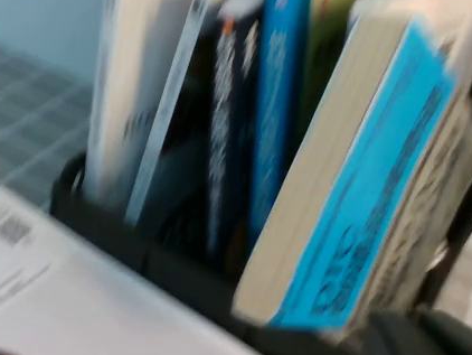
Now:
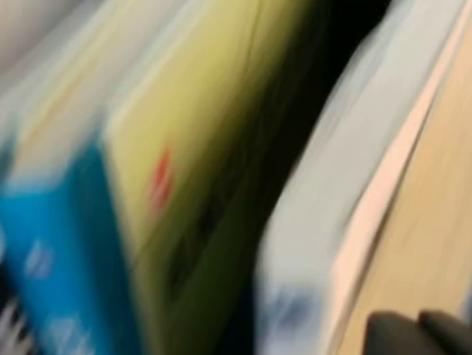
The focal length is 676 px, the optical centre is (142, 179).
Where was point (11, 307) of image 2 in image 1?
[257, 21]
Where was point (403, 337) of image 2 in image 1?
on the gripper
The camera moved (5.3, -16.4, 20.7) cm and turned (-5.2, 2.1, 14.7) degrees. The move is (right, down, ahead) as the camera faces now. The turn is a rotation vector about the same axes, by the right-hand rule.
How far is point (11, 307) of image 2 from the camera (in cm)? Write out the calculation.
In image 1: (257, 21)
Lens distortion: small
With the camera's turn undone = (257, 21) rotated by (5.2, -2.1, -14.7) degrees = (182, -65)
Shift in y = -65 - 307 = -372 px
Pixels from centre = -65 - 179 = -244 px
Depth = (focal length * move down - pixels from centre * move ahead) / shift = (676 * (-16.4) - (-244) * 20.7) / (-372) = (-11086.4 - (-5050.8)) / (-372) = -6035.6 / (-372) = 16.2 cm
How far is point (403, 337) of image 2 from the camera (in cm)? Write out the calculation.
In image 1: it moves with the camera, so can't triangulate
Estimated depth: about 10.3 cm
